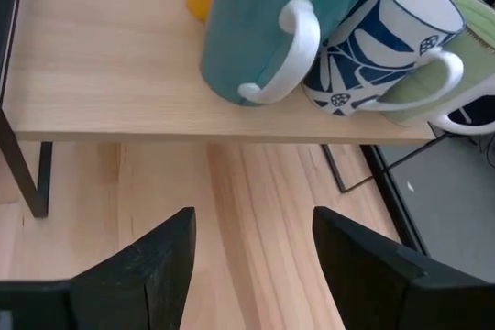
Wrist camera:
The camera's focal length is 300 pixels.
> Robot self-check: advance 20 centimetres in gripper direction; still short of the green mug?
(A) Yes (B) No
B
> Distance of the shelf board at pixel 106,83 from the gripper fingertips?
(A) 11 centimetres (B) 17 centimetres (C) 7 centimetres
B
> How far ahead, along the approach direction, is the handle at pixel 298,19 from the gripper fingers?
(A) 6 centimetres (B) 12 centimetres (C) 8 centimetres
C
> Is the handle at pixel 298,19 leftward or rightward of the gripper?
(A) right (B) left
A
